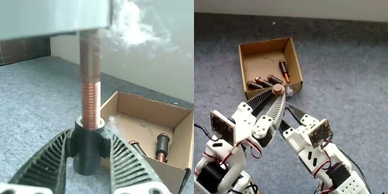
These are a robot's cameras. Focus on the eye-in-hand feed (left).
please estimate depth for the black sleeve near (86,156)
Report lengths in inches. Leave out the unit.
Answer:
4.5
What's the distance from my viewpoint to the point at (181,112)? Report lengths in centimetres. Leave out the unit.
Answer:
33.4
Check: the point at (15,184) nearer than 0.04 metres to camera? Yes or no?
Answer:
No
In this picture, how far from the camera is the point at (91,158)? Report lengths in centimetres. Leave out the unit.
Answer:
11.4
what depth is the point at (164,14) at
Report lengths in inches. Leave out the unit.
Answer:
17.0
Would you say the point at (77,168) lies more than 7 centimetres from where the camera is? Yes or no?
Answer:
Yes
